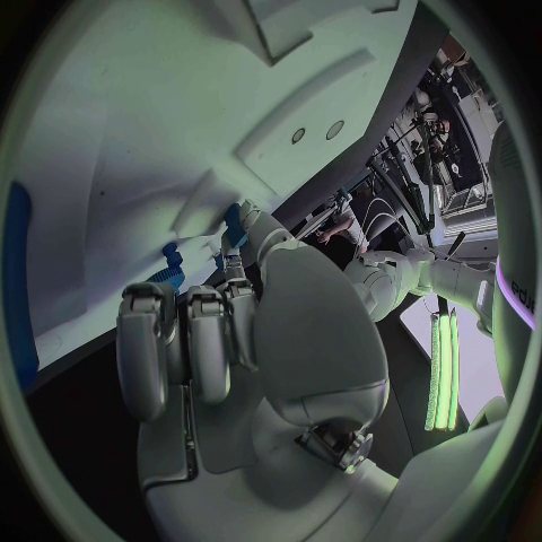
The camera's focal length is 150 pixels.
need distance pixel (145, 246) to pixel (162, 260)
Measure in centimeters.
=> 3.5
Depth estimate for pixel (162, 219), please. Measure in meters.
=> 0.085
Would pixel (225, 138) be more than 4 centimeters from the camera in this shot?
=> Yes
